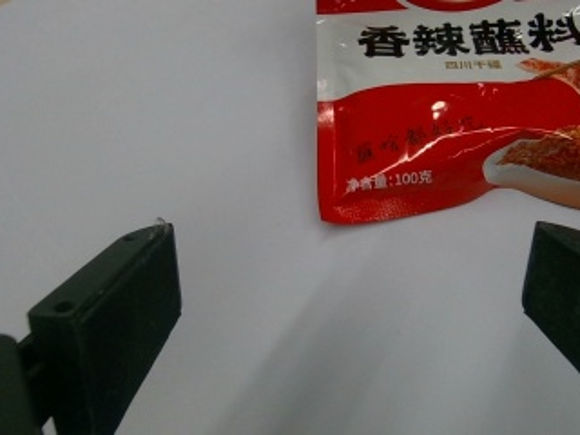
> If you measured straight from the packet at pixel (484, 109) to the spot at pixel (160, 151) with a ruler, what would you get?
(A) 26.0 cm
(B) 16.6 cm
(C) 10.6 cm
B
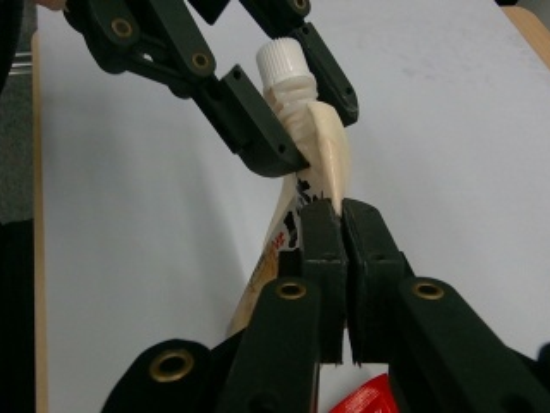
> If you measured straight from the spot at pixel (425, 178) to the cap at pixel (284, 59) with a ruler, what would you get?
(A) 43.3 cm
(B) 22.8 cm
B
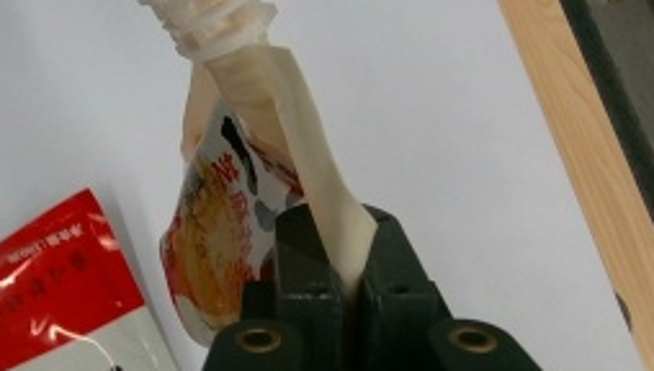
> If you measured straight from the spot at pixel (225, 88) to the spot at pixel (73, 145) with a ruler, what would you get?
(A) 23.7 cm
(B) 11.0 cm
A
